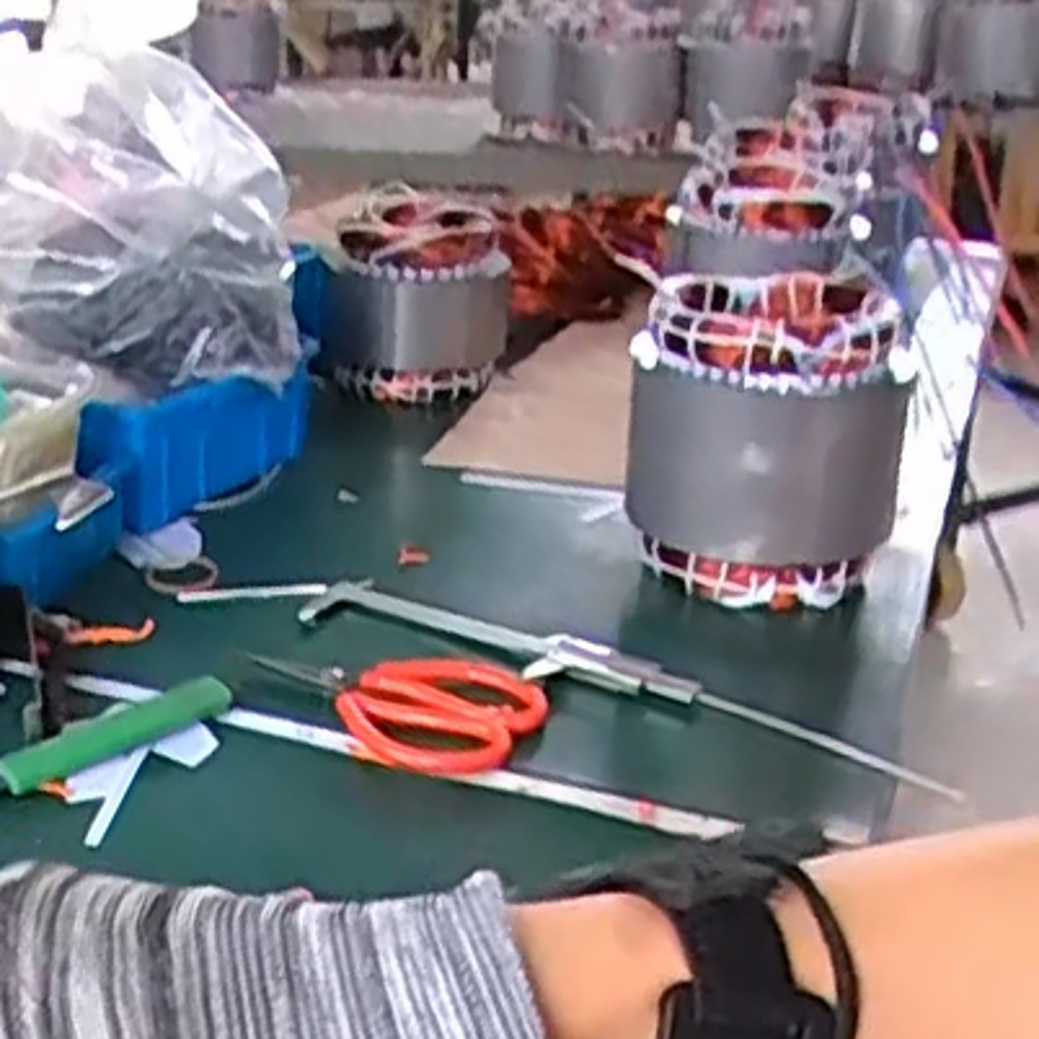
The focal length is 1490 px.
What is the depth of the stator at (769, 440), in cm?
87.2
